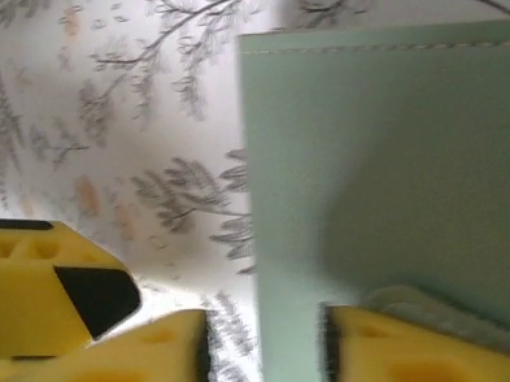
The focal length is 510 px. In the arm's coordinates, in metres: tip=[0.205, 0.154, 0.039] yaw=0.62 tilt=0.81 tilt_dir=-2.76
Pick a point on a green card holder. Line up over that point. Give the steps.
Green card holder: at (456, 163)
Spot straight below the gripper: (319, 297)
Gap right in the picture ≈ 0.028 m
Gap up in the picture ≈ 0.035 m
Picture right, in the arm's axes = (cos(yaw), sin(yaw)) = (cos(0.62), sin(0.62)) = (0.814, 0.581)
Picture up, in the arm's axes = (-sin(yaw), cos(yaw)) = (-0.581, 0.814)
Move = gap right × picture right + gap up × picture up = 0.028 × (0.814, 0.581) + 0.035 × (-0.581, 0.814) = (0.002, 0.045) m
Target = tip + move = (0.205, 0.154) + (0.002, 0.045) = (0.207, 0.199) m
Length of the move = √(0.002² + 0.045²) = 0.045 m
Lined up already (within 0.02 m)? 0.045 ≥ 0.02, so no
